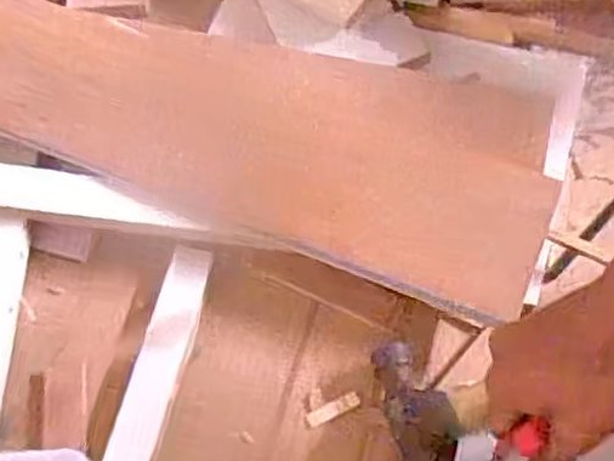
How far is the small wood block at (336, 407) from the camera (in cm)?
60.3
